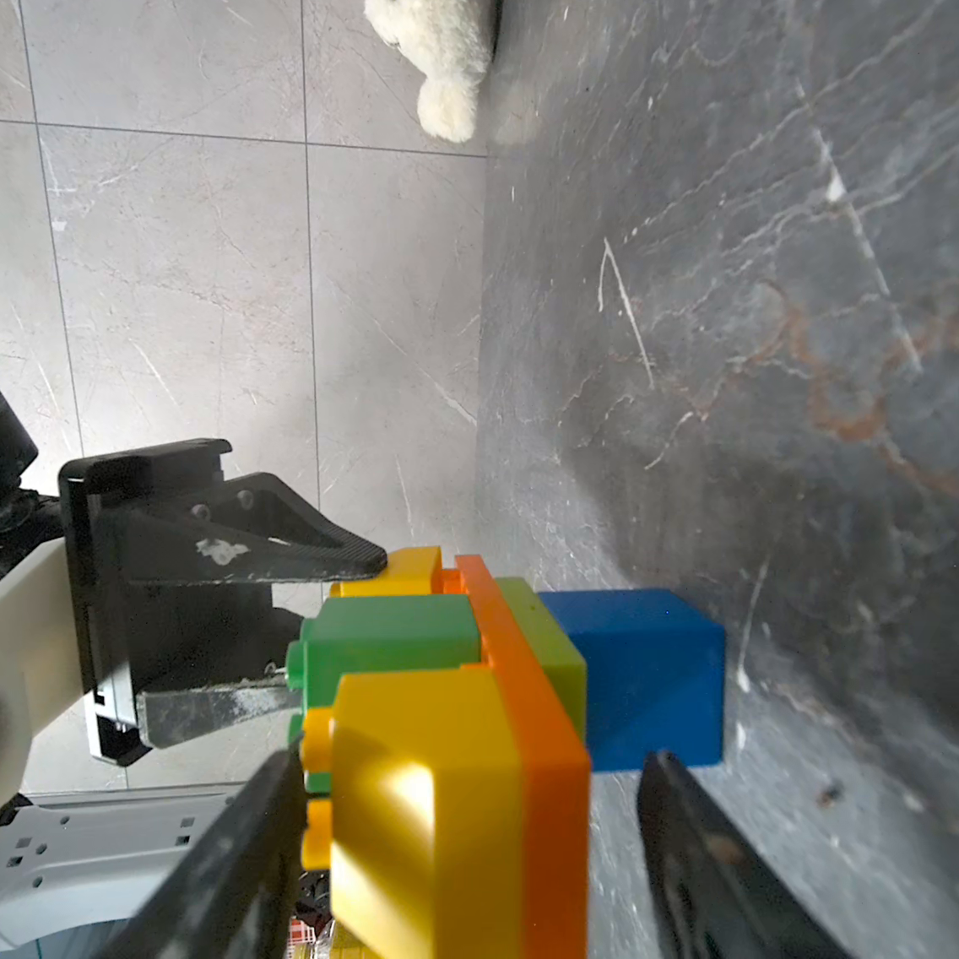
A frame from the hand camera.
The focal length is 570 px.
Could you work out how far sideways the hand needs to shift to line up with the blue brick at <633, 674>, in cm? Return JSON. Use signs: + is left. -> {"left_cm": -3.7}
find the forward offset of the blue brick at <633, 674> from the fingertips along the tool axis
(in cm) Return JSON. -> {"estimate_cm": 3.9}
